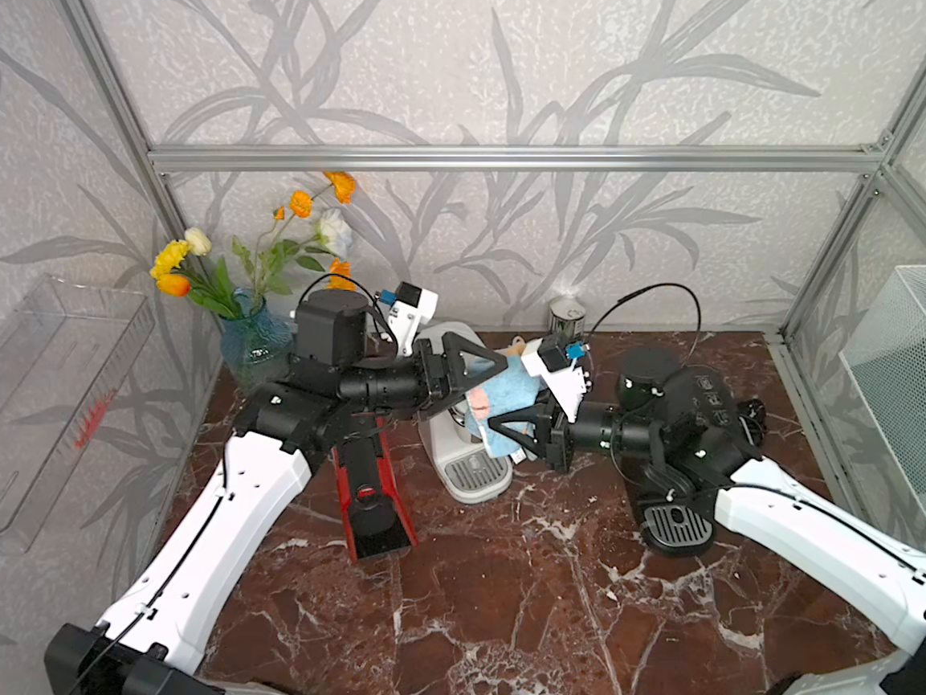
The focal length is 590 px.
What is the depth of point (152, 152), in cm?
94.5
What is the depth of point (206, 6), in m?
0.809
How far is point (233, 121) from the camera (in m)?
0.932
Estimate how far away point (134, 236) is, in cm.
96.5
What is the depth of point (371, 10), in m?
0.822
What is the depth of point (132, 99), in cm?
89.3
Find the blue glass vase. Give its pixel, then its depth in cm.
(248, 341), 105.1 cm
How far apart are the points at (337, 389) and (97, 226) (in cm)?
58.6
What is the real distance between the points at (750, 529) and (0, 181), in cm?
91.1
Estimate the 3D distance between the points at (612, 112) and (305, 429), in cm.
72.1
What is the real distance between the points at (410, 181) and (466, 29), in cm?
25.7
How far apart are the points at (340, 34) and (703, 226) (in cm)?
69.4
